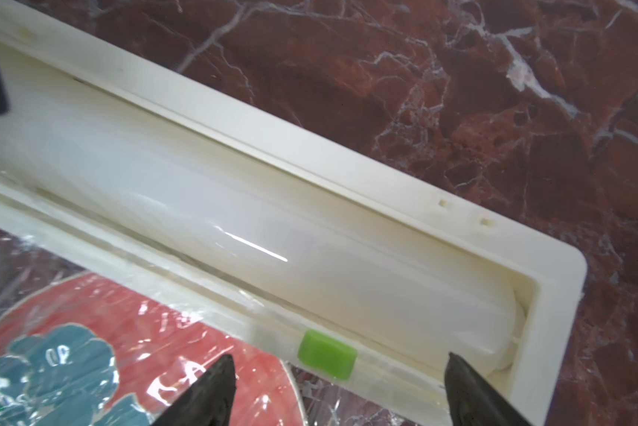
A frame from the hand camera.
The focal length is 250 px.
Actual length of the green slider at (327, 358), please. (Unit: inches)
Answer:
0.9in
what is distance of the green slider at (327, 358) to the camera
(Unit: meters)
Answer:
0.101m
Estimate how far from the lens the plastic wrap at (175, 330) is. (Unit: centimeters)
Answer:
16.4cm
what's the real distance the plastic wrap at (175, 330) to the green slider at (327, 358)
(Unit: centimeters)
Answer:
12.1cm
